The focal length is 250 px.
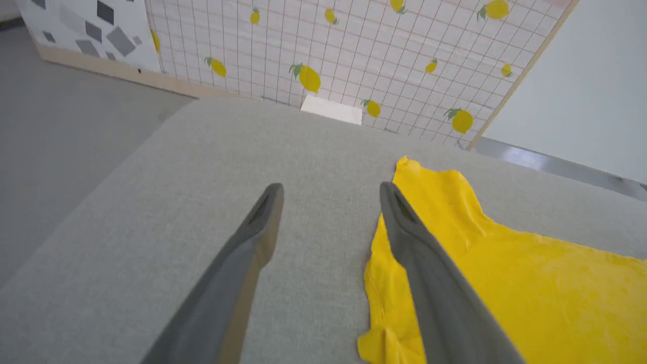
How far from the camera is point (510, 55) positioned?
74.2 cm

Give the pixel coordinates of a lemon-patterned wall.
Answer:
(354,40)

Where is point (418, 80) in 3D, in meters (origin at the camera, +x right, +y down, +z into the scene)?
(0.328, -0.317, 0.832)

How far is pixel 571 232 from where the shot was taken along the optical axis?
0.337 metres

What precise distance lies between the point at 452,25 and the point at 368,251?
0.767 metres

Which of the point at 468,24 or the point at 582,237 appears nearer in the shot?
the point at 582,237

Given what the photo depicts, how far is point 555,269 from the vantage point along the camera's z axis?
0.892 ft

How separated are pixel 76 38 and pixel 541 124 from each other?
1.936 meters

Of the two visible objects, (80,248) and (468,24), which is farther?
(468,24)

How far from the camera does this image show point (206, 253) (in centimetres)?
22.9

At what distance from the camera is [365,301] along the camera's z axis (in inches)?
8.71

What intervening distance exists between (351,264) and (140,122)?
3.100 ft

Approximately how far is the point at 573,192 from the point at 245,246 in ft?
1.966

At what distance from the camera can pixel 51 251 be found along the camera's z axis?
0.687 feet

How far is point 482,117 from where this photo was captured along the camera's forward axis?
35.01 inches

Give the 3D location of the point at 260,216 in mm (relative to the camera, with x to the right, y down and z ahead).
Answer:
(-23, 16, 90)

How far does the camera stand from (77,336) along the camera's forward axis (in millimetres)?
169

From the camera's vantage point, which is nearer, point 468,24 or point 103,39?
point 468,24
